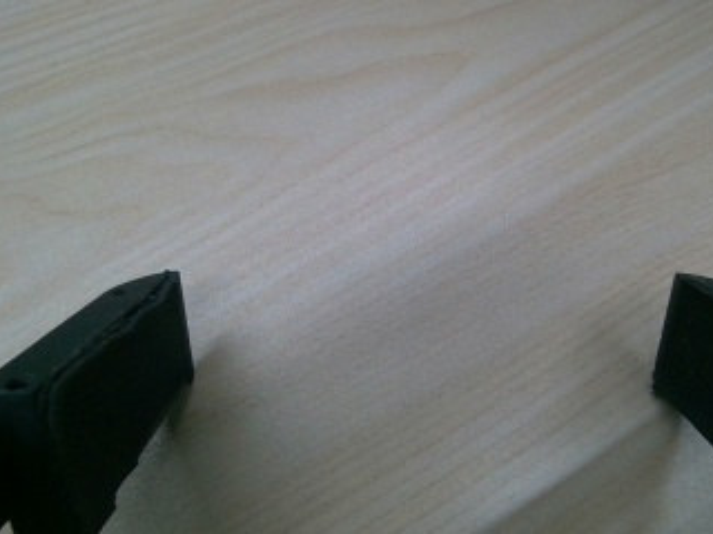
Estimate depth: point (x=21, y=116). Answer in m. 0.133 m
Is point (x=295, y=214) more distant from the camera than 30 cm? no
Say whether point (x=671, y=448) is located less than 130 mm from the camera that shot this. yes
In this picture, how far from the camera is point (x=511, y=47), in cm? 13.6 cm
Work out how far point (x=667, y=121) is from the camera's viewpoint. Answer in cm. 12.1 cm
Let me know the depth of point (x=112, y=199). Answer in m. 0.120 m
